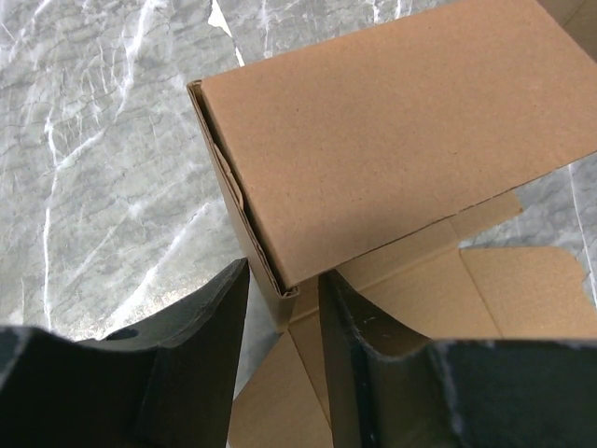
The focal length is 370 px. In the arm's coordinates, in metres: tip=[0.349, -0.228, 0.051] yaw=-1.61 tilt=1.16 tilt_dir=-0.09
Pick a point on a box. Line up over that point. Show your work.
Box: at (367, 148)
Spot straight below the gripper: (282, 269)
Error right in the picture ≈ 0.014 m
Error up in the picture ≈ 0.020 m
Picture right, in the arm's axes = (cos(yaw), sin(yaw)) = (cos(-1.61), sin(-1.61)) = (-0.039, -0.999)
Picture up, in the arm's axes = (-sin(yaw), cos(yaw)) = (0.999, -0.039)
Move = error right × picture right + error up × picture up = 0.014 × (-0.039, -0.999) + 0.020 × (0.999, -0.039) = (0.019, -0.015) m
Goal = tip + move = (0.349, -0.228) + (0.019, -0.015) = (0.368, -0.243) m
Length of the move = √(0.019² + (-0.015)²) = 0.024 m
Lined up before the move (within 0.02 m)? 0.024 ≥ 0.02, so no
